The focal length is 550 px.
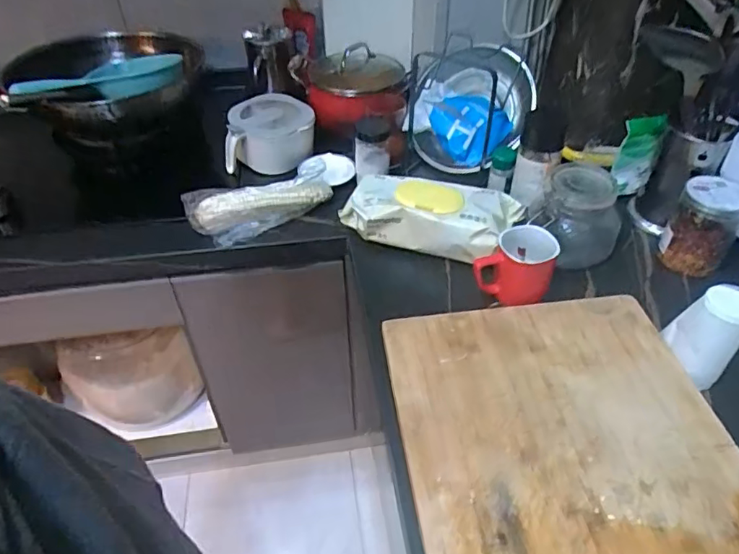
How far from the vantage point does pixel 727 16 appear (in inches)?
26.36

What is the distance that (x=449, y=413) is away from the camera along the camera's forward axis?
1.942ft

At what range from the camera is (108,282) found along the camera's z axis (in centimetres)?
86.3

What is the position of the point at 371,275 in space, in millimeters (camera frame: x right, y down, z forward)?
(3, -3, 845)

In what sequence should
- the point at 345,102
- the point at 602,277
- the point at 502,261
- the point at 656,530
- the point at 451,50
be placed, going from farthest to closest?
the point at 345,102 → the point at 451,50 → the point at 602,277 → the point at 502,261 → the point at 656,530

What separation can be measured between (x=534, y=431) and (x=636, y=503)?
4.31 inches

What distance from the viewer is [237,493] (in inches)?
53.31

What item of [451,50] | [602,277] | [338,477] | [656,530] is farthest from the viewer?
[338,477]

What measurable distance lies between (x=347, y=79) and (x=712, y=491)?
0.822 metres

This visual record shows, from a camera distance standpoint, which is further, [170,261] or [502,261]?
[170,261]

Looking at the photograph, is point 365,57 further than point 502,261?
Yes

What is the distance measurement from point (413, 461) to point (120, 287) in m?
0.569

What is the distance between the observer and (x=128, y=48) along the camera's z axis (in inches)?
41.15

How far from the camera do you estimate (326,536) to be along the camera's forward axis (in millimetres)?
1292

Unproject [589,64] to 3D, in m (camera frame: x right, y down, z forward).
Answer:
(0.341, -0.330, 0.835)

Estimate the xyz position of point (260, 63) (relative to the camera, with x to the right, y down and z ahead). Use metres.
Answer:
(-0.226, -0.443, 1.120)

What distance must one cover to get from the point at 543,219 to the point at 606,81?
0.909 ft

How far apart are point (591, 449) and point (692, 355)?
167mm

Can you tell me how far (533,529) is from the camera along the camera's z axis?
505 mm

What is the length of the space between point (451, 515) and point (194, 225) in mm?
561

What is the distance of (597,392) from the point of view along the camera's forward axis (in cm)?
61.1

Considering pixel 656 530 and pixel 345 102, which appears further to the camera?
pixel 345 102

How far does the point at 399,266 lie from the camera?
2.691 feet
